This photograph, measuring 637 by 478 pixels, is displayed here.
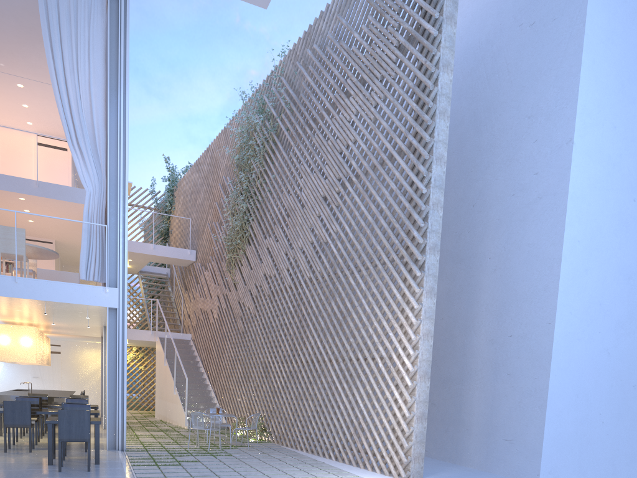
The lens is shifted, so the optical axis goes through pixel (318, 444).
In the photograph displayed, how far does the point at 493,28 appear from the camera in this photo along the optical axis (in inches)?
171

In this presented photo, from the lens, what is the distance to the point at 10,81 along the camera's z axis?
549 centimetres

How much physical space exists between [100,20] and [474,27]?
3197 mm

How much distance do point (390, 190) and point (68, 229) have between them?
4.95 metres

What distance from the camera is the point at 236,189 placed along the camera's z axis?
663 centimetres

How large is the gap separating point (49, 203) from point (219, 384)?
2.89 meters

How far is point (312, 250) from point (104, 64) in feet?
7.32

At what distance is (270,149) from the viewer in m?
5.73

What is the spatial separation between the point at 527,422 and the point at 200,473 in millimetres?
2524

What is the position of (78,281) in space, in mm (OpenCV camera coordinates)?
(-2618, -1777, 5574)

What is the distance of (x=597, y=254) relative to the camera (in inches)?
151

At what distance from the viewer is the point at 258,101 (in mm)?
5913

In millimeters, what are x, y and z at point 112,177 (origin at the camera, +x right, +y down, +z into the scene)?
(-1725, -2240, 4294)

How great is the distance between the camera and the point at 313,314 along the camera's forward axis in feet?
16.2

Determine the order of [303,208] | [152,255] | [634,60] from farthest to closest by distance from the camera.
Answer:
1. [152,255]
2. [303,208]
3. [634,60]

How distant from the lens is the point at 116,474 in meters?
3.41

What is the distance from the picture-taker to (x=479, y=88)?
4493 millimetres

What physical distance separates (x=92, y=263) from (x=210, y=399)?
3141mm

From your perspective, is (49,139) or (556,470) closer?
(556,470)

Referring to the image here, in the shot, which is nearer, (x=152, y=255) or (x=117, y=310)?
(x=117, y=310)

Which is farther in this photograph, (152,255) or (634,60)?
(152,255)

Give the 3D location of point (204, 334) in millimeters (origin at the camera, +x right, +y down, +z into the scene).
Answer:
(-1730, -1681, 7799)

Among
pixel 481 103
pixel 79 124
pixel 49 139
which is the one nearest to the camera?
pixel 79 124
